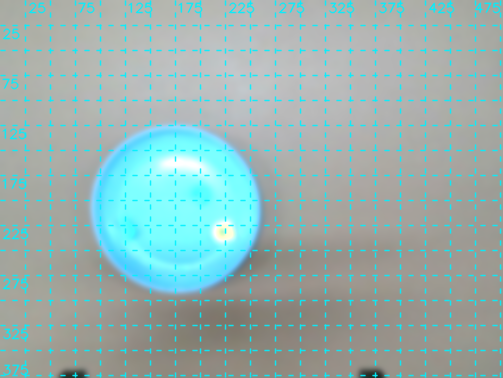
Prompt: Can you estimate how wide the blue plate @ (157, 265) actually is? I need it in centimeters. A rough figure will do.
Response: roughly 20 cm

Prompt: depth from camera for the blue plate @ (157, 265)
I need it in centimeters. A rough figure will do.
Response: roughly 57 cm

